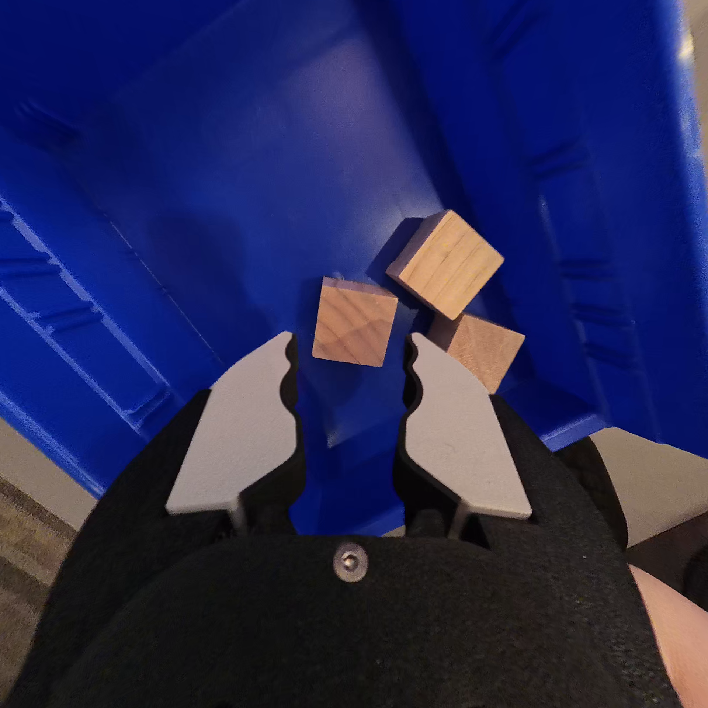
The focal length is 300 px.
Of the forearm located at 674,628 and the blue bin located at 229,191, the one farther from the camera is the forearm.
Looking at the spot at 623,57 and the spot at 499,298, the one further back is the spot at 499,298.
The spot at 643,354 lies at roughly 5.0 in from the camera.
